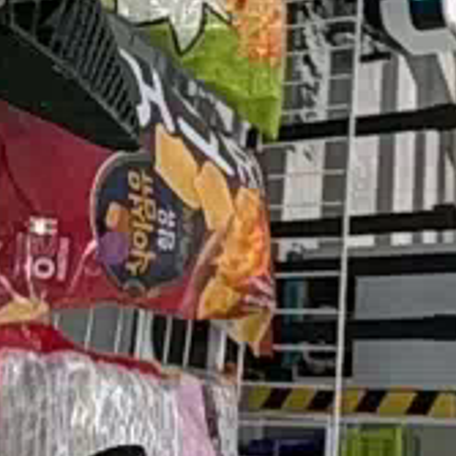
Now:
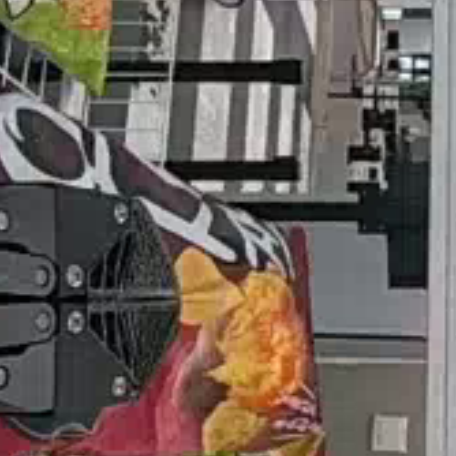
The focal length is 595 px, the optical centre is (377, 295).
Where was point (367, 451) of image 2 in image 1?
out of view
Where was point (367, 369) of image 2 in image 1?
out of view
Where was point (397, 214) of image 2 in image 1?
out of view
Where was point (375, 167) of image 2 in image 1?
out of view
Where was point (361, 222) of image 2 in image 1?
out of view
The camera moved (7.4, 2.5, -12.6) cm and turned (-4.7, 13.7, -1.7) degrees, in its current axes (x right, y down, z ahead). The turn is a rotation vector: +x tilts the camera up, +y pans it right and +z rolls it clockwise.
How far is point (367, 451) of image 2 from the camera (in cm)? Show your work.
In image 1: out of view, so can't triangulate
Depth ≈ 213.7 cm
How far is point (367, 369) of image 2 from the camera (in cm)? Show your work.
In image 1: out of view, so can't triangulate
Depth ≈ 217.9 cm
